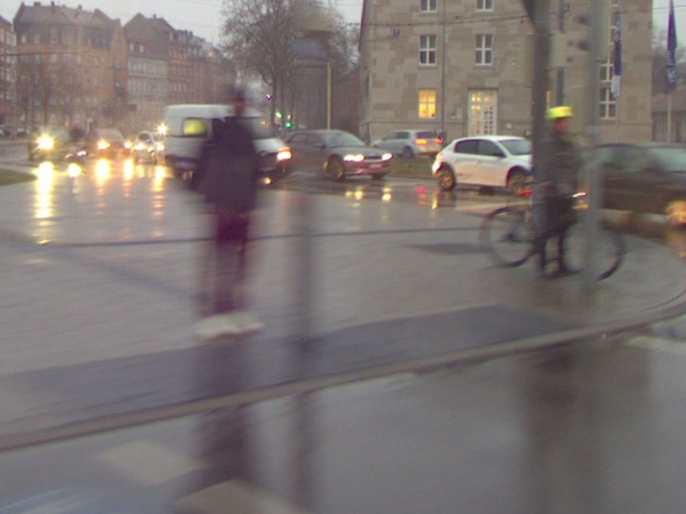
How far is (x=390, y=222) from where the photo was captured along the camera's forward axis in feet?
52.9

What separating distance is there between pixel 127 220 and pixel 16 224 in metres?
1.81

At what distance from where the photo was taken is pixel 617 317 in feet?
30.0

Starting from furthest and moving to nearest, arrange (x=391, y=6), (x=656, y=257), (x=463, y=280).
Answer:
(x=391, y=6), (x=656, y=257), (x=463, y=280)

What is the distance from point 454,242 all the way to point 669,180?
6720mm

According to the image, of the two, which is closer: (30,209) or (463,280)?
(463,280)

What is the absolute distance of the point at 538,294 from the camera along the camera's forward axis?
9.98 m

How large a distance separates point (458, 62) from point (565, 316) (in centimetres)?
6103

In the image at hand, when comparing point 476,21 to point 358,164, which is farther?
point 476,21

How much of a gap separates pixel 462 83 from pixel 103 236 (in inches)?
2282

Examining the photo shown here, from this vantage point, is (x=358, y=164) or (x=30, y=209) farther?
(x=358, y=164)

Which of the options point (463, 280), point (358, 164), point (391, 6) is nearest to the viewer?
point (463, 280)

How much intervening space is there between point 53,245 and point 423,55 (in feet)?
194

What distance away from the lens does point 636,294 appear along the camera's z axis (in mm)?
10466

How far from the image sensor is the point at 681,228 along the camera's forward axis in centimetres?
1880

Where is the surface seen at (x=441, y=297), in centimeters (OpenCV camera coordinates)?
(84, 34, 946)

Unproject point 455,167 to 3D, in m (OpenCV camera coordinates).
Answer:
(2.96, -2.43, 28.01)

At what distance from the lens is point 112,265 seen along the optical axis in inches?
388

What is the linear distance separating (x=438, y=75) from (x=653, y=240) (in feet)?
177

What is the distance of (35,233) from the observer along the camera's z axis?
38.8 ft

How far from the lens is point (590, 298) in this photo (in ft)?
33.2

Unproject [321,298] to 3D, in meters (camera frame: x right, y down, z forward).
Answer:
(-0.22, 0.35, 8.94)

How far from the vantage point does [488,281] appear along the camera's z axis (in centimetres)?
1060
